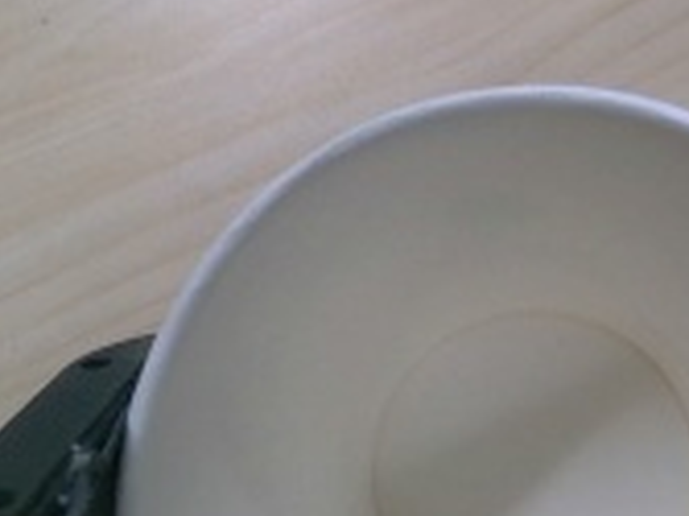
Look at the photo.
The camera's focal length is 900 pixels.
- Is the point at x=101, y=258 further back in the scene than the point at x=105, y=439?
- Yep.
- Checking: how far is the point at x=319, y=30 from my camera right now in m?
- About 0.220 m.
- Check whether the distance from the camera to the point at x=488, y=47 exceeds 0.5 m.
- Nope.
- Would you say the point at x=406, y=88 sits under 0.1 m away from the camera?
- Nope.
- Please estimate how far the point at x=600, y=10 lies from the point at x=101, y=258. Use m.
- About 0.132 m.
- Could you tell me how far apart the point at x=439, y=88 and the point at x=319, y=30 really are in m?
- About 0.033 m.
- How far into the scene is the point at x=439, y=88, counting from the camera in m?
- About 0.208 m.
